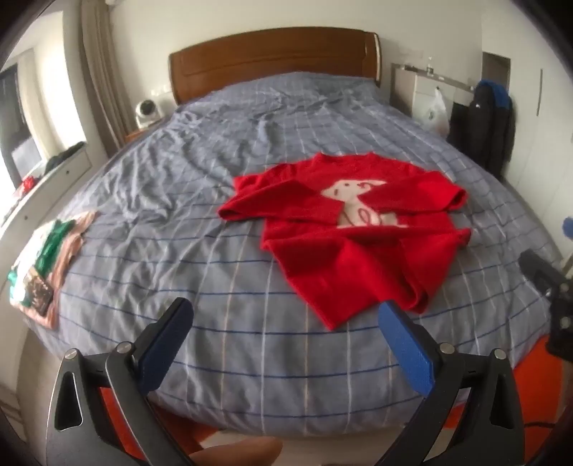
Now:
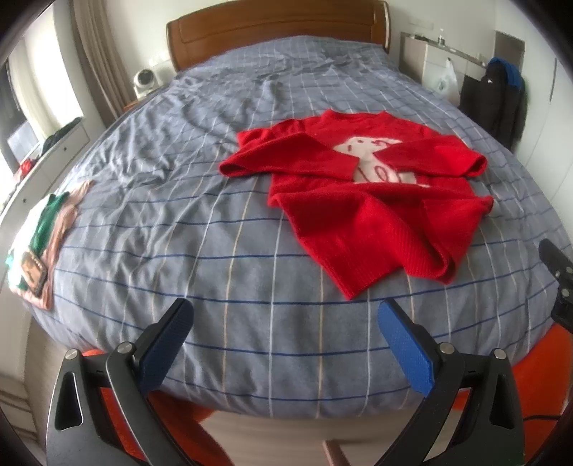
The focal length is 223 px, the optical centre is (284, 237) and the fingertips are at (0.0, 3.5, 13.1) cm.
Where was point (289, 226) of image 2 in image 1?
[279, 268]
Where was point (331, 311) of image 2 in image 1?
[315, 340]
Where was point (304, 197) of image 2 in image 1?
[291, 243]
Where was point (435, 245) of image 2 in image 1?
[410, 280]
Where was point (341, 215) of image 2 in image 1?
[324, 258]
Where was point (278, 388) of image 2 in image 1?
[270, 405]
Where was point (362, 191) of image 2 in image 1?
[343, 236]
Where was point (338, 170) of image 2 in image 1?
[325, 215]
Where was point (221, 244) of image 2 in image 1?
[220, 282]
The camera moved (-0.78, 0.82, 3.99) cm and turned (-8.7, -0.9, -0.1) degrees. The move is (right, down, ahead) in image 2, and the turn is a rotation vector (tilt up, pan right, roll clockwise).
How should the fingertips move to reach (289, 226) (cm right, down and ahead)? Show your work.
Same point in image 1: (279, 268)
Lens distortion: small
Corrected for the turn = (279, 268) rotated by (8.7, 0.9, 0.1) degrees = (283, 234)
Disparity in y = 234 − 226 = 8 px, too small to triangulate
Estimated depth ≈ 27.0 cm
Right of the camera = (x − centre x) × depth / focal length = (289 − 284) × 27.0 / 223 = 0.6 cm
Down from the camera = (y − centre y) × depth / focal length = (226 − 237) × 27.0 / 223 = -1.3 cm
Offset = (right, down, depth) − fingertips = (0.6, -1.3, 27.0) − (0.0, 3.5, 13.1) = (0.6, -4.8, 13.9) cm
Would closing now pinch that exact spot? no
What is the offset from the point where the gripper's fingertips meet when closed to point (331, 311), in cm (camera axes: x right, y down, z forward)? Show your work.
Same point in image 1: (315, 340)
Lens distortion: small
Corrected for the turn = (315, 340) rotated by (8.7, 0.9, 0.1) degrees = (317, 302)
Disparity in x = 317 − 331 = -14 px
Pixels from centre = 317 − 284 = 33 px
Depth = (focal length × move right − pixels from centre × move ahead) / disparity = (223 × (-0.78) − 33 × 3.99) / (-14) = (-173.94 − 131.67) / (-14) = -305.61 / (-14) = 21.8 cm
Right of the camera ≈ 4.8 cm
Down from the camera ≈ 7.7 cm
Offset = (right, down, depth) − fingertips = (4.8, 7.7, 21.8) − (0.0, 3.5, 13.1) = (4.8, 4.2, 8.7) cm
Would closing now pinch that exact spot? no
